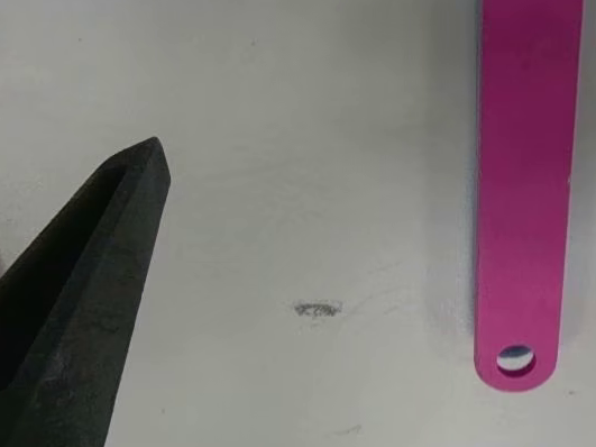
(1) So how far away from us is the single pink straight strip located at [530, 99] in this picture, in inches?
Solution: 5.7 in.
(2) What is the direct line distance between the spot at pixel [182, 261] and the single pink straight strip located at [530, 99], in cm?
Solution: 9.3 cm.
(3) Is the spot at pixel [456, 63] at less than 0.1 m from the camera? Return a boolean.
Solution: False
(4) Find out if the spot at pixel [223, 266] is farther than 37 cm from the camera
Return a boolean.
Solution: False
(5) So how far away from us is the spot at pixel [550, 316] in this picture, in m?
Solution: 0.164 m.
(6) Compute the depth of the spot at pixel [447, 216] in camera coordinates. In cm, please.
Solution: 17.0 cm.
